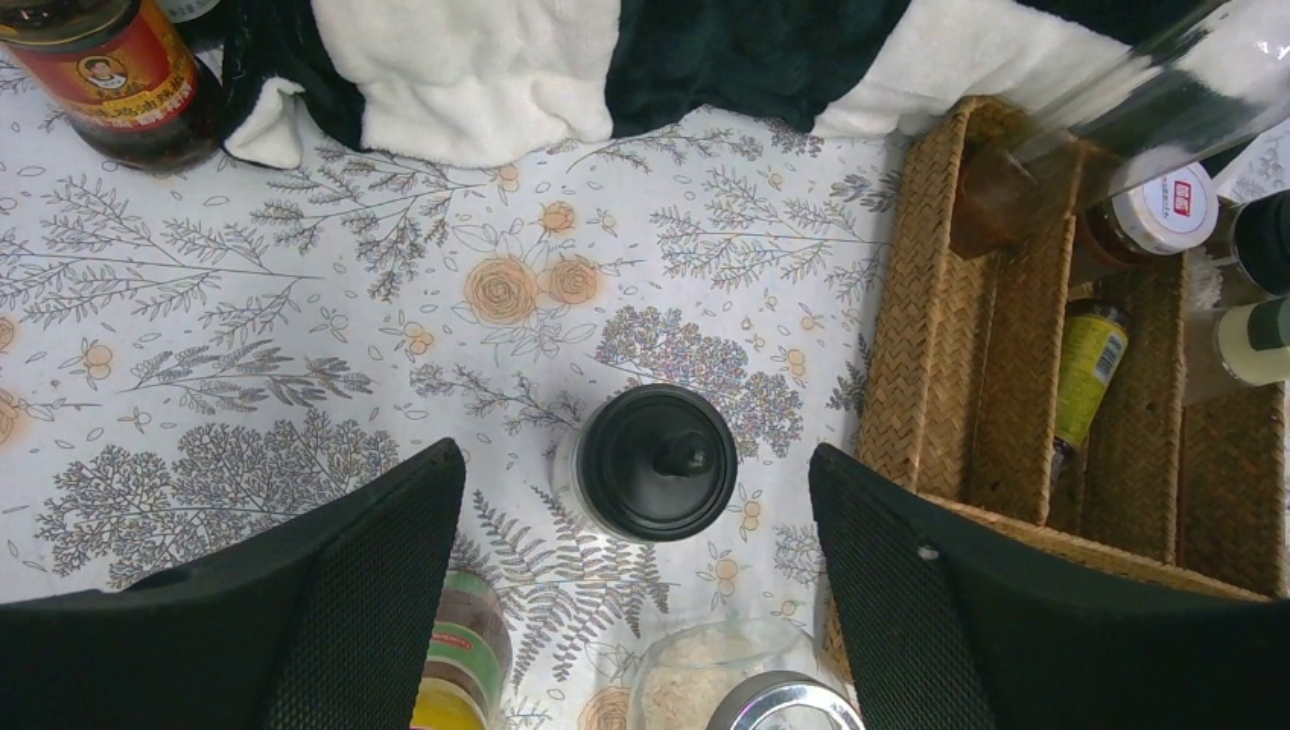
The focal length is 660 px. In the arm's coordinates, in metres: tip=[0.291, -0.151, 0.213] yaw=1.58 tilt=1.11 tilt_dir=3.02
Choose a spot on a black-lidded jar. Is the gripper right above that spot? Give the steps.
Black-lidded jar: pixel (647, 463)
Where the gripper would land: (542, 489)
Offset right in the image ≈ 0.027 m
Offset up in the image ≈ 0.006 m
Image right, in the arm's axes = (cos(yaw), sin(yaw)) = (cos(1.58), sin(1.58)) = (-0.009, 1.000)
Image up, in the arm's axes = (-sin(yaw), cos(yaw)) = (-1.000, -0.009)
Move = offset right × image right + offset up × image up = 0.027 × (-0.009, 1.000) + 0.006 × (-1.000, -0.009) = (-0.006, 0.027) m
New position = tip + move = (0.291, -0.151) + (-0.006, 0.027) = (0.285, -0.124) m
Distance to move = √((-0.006)² + 0.027²) = 0.028 m
Lined up (within 0.02 m)? 0.028 ≥ 0.02, so no
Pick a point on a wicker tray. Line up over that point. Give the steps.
Wicker tray: pixel (1144, 516)
Where the gripper would land: (542, 489)
Offset right in the image ≈ 0.340 m
Offset up in the image ≈ -0.014 m
Image right, in the arm's axes = (cos(yaw), sin(yaw)) = (cos(1.58), sin(1.58)) = (-0.009, 1.000)
Image up, in the arm's axes = (-sin(yaw), cos(yaw)) = (-1.000, -0.009)
Move = offset right × image right + offset up × image up = 0.340 × (-0.009, 1.000) + (-0.014) × (-1.000, -0.009) = (0.011, 0.340) m
New position = tip + move = (0.291, -0.151) + (0.011, 0.340) = (0.302, 0.189) m
Distance to move = √(0.011² + 0.340²) = 0.340 m
Lined up to begin with (within 0.02 m)? 0.340 ≥ 0.02, so no
